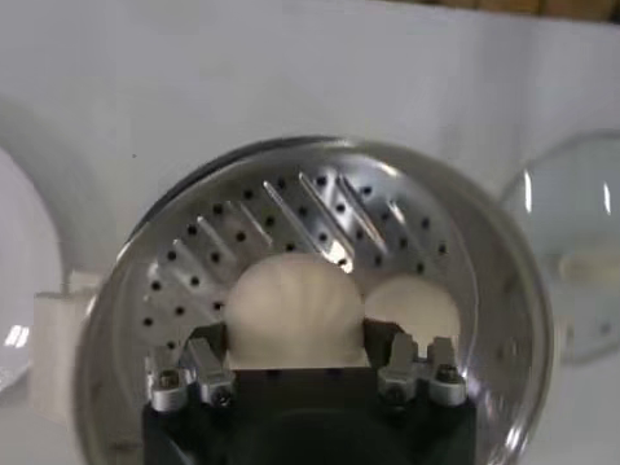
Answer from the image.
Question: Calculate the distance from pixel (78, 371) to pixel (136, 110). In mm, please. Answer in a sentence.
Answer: Going straight from pixel (78, 371) to pixel (136, 110) covers 263 mm.

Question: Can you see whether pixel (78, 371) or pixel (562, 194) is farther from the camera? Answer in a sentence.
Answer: Given pixel (78, 371) and pixel (562, 194), the farther one from the lens is pixel (562, 194).

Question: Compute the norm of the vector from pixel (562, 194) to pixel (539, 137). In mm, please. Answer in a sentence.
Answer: From pixel (562, 194) to pixel (539, 137) it is 77 mm.

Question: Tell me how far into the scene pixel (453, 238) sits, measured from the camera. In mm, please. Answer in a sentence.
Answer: The camera sees pixel (453, 238) at a depth of 325 mm.

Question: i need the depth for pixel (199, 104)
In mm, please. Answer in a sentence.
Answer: Pixel (199, 104) is at a depth of 411 mm.

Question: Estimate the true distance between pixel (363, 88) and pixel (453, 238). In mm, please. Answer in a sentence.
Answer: Pixel (453, 238) lies at a distance from pixel (363, 88) of about 196 mm.

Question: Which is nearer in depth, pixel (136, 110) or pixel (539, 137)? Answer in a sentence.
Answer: Of pixel (136, 110) and pixel (539, 137), the shallower in depth is pixel (136, 110).

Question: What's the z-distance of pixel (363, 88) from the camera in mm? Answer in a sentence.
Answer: Pixel (363, 88) has a depth from the camera of 438 mm.

